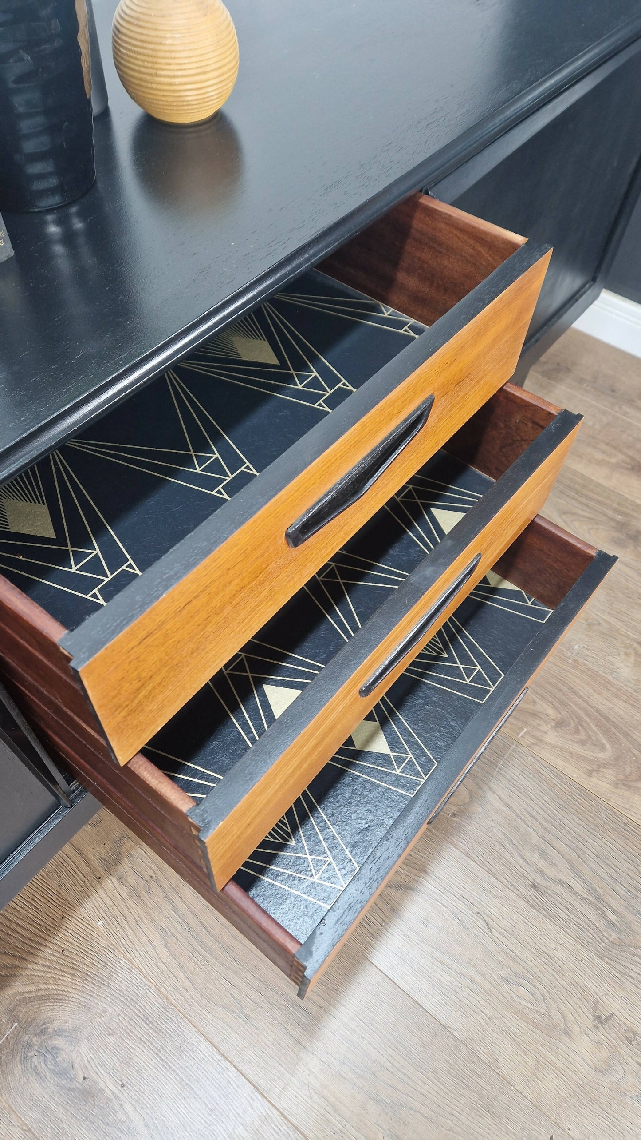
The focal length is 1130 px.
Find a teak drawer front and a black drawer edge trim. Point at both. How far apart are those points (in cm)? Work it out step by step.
Teak drawer front: at (320, 464), depth: about 77.2 cm
Black drawer edge trim: at (289, 467), depth: about 75.4 cm
Difference in the image plane: about 2.1 cm
Depth difference = 77.2 - 75.4 = 1.8 cm
Distance = sqrt(difference in the image plane^2 + depth difference^2) = sqrt(2.1^2 + 1.8^2) = 2.8 cm
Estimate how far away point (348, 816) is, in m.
0.965
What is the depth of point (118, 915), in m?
1.108
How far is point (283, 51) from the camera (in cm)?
102.9
